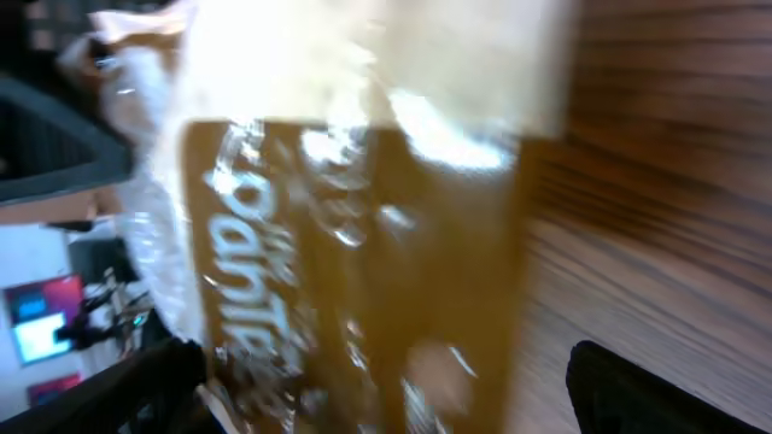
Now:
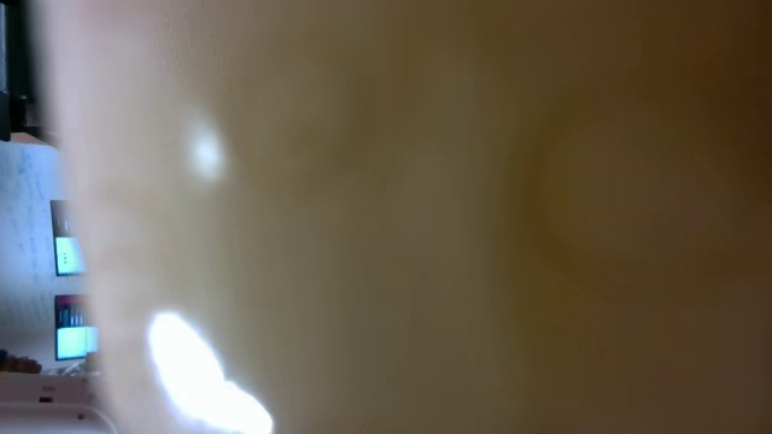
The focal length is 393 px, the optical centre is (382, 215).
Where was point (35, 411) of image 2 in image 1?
out of view
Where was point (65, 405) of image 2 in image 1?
out of view
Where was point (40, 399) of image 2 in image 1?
out of view
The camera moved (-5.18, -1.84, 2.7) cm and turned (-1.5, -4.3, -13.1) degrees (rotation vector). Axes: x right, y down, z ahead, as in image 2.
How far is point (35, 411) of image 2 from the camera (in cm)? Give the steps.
Match in image 1: out of view, so can't triangulate
Estimated depth ≈ 27.8 cm
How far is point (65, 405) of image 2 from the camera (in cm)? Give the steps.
Match in image 1: out of view, so can't triangulate
Estimated depth ≈ 28.5 cm
